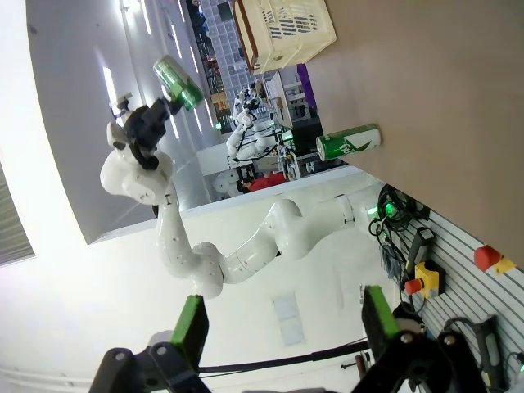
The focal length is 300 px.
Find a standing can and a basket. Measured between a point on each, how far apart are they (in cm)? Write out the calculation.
Standing can: at (349, 143), depth ≈ 57.4 cm
Basket: at (286, 33), depth ≈ 60.9 cm
Difference in the image plane ≈ 29.8 cm
Depth difference = 60.9 - 57.4 = 3.5 cm
Distance = √(difference in the image plane² + depth difference²) = √(29.8² + 3.5²) = 30.0 cm
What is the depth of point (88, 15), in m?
2.218
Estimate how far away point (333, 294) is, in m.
2.015
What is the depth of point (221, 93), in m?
6.108
